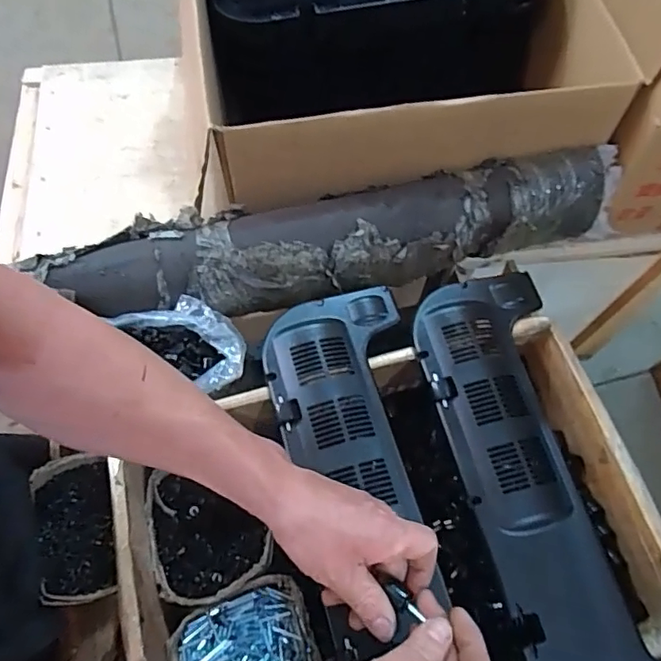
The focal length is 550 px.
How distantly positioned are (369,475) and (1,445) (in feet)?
1.441

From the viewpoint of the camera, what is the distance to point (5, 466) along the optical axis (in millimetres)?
623

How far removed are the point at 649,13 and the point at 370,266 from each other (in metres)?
0.690

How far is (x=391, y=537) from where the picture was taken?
1.394ft

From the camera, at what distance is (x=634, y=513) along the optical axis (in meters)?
0.574

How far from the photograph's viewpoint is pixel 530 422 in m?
0.582

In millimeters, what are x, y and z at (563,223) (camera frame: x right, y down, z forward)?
(322, -148, 766)

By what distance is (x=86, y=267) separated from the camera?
0.667m

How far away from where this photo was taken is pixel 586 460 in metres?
0.634

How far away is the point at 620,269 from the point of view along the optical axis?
41.21 inches

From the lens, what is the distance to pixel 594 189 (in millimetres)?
742

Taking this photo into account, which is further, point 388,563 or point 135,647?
point 135,647

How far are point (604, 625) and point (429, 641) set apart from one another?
0.216 metres

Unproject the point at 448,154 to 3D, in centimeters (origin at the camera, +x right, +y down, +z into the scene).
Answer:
(15.4, -23.0, 72.3)

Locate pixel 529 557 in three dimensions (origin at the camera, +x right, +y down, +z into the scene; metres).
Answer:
(0.188, 0.215, 0.523)

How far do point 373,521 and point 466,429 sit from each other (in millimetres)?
194

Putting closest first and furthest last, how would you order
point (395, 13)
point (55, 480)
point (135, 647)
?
point (135, 647) < point (55, 480) < point (395, 13)

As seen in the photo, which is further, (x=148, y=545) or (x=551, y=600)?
(x=148, y=545)

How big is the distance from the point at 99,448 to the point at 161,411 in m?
0.055

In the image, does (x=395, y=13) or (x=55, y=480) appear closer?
(x=55, y=480)

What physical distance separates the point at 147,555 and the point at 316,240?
40.2cm

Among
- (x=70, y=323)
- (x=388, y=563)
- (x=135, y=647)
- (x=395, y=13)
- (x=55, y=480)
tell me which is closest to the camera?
(x=70, y=323)

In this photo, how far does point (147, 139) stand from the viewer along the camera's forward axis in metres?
1.020
